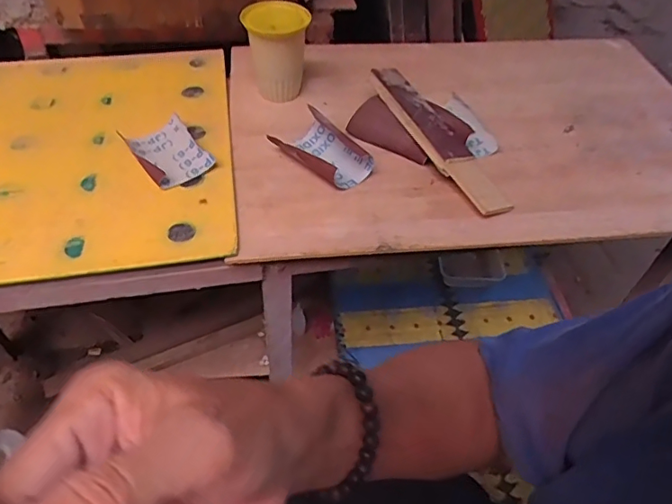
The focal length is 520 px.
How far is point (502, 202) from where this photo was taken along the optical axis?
548 mm

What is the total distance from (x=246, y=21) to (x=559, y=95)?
16.67 inches

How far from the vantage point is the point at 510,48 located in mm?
825

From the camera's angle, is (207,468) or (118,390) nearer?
(207,468)

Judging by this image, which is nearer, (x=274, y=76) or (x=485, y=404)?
(x=485, y=404)

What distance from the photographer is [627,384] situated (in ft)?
0.84

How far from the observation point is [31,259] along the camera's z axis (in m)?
0.48

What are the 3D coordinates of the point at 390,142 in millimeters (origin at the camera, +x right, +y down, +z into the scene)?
(63, -126, 602)

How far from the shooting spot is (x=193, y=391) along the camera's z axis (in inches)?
7.64

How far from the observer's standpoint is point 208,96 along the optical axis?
2.201ft

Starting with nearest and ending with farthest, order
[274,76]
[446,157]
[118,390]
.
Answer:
[118,390] < [446,157] < [274,76]

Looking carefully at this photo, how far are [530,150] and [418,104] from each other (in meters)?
0.15

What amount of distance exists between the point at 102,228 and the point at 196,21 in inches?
13.61

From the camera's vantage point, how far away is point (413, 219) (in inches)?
21.08

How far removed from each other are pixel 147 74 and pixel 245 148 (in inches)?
8.35

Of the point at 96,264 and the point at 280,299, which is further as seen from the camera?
the point at 280,299

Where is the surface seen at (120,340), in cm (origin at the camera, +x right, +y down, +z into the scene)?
(-44.1, 18.2, 107.2)

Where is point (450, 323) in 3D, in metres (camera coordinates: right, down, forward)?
(0.195, 0.122, 0.893)

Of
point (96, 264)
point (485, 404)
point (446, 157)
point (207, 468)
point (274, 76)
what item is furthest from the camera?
point (274, 76)

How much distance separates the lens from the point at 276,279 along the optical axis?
542 millimetres

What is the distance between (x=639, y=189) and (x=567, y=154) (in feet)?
0.29

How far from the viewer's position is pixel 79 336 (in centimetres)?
105.6

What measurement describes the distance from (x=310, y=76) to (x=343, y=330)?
0.40 metres
